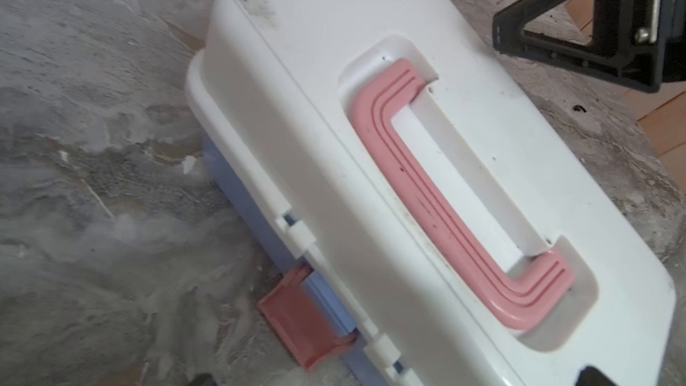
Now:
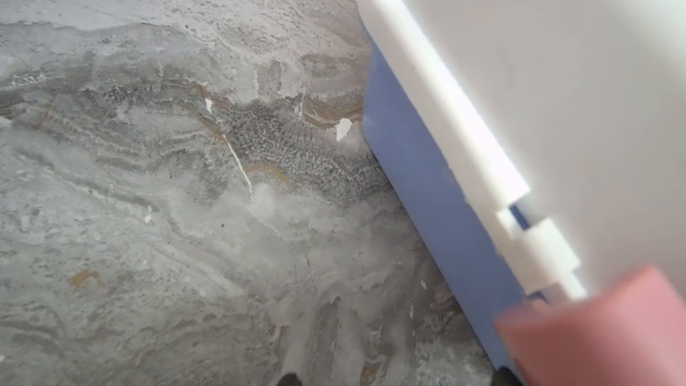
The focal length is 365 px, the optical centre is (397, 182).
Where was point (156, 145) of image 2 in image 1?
[18, 194]
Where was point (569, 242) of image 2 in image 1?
[311, 230]
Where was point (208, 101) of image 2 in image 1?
[62, 152]
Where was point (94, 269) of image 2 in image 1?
out of view
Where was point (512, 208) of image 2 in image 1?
[285, 216]
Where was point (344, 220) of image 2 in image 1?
[195, 232]
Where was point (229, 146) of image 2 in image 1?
[88, 187]
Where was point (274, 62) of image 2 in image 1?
[121, 114]
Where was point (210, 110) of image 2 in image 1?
[66, 160]
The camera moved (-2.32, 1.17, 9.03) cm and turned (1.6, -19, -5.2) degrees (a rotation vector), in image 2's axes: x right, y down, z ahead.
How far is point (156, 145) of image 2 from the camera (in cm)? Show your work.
Same point in image 1: (18, 194)
Lens distortion: small
Corrected for the turn = (18, 194) rotated by (-1.6, 19, 5.2) degrees = (210, 178)
Disparity in x = 210 − 156 = 54 px
Pixels from centre = 210 − 397 = -187 px
Depth = (focal length × move right − pixels from centre × move ahead) / disparity = (365 × (-2.32) − (-187) × 9.03) / 54 = (-846.8 − (-1688.61)) / 54 = 841.81 / 54 = 15.6 cm
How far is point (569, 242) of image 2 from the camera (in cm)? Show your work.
Same point in image 1: (311, 230)
Lens distortion: small
Corrected for the turn = (311, 230) rotated by (-1.6, 19, 5.2) degrees = (429, 237)
Disparity in x = 429 − 569 = -140 px
Pixels from centre = 429 − 397 = 32 px
Depth = (focal length × move right − pixels from centre × move ahead) / disparity = (365 × (-2.32) − 32 × 9.03) / (-140) = (-846.8 − 288.96) / (-140) = -1135.76 / (-140) = 8.1 cm
